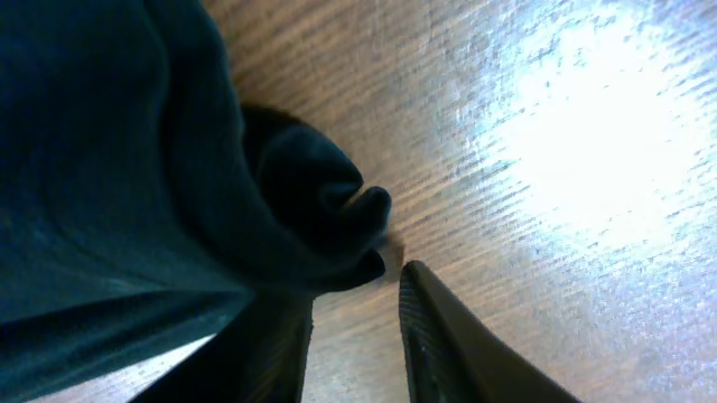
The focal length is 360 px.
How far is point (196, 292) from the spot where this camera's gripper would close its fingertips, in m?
0.04

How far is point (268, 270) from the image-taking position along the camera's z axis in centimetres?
8.8

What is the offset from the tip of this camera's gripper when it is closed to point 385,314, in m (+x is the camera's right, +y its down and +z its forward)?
(0.009, -0.001, 0.012)

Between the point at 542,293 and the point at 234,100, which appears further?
the point at 542,293

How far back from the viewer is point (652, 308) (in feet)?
0.37

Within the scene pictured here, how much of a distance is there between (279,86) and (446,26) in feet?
0.11

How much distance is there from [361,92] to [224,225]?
0.04 meters

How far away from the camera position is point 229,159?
76 millimetres

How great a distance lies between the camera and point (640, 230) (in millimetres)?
96

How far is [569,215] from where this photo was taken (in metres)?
0.09

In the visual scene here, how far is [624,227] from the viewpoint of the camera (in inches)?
3.76

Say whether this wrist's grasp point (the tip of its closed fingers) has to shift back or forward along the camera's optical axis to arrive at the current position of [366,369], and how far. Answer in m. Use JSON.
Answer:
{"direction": "forward", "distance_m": 0.026}

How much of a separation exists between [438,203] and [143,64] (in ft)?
0.22

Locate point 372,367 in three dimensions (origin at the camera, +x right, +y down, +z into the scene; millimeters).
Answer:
(6, 56, 120)

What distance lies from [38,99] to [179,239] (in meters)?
0.04

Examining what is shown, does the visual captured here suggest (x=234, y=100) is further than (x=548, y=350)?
No

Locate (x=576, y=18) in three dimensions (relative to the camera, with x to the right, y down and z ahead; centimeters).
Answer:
(4.2, -3.4, 6.8)

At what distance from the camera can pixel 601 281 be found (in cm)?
10.6

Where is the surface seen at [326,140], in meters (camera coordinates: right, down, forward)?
(-0.006, -0.013, 0.077)

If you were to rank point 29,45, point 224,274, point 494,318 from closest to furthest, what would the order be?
point 29,45, point 224,274, point 494,318

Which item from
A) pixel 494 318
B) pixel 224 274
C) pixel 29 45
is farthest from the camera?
pixel 494 318

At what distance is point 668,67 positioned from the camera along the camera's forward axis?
0.243ft

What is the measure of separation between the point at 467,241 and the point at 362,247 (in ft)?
0.09

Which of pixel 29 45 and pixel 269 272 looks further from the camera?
pixel 269 272

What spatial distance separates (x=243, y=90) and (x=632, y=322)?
0.445ft

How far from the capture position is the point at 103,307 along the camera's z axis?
9.7cm

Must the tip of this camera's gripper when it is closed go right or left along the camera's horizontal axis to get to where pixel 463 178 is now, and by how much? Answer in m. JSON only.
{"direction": "right", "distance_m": 0.025}
